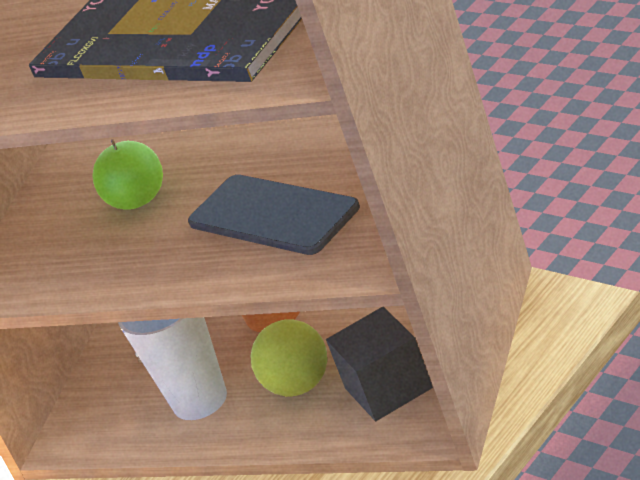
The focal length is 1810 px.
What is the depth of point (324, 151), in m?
1.55
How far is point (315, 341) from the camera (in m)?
1.56
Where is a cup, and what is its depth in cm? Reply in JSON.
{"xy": [180, 363], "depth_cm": 155.5}
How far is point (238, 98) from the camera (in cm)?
130.0
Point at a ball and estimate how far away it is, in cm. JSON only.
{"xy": [289, 357], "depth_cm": 154.3}
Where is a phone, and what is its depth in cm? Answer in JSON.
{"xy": [274, 214], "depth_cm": 147.9}
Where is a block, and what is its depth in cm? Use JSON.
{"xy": [379, 363], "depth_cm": 150.2}
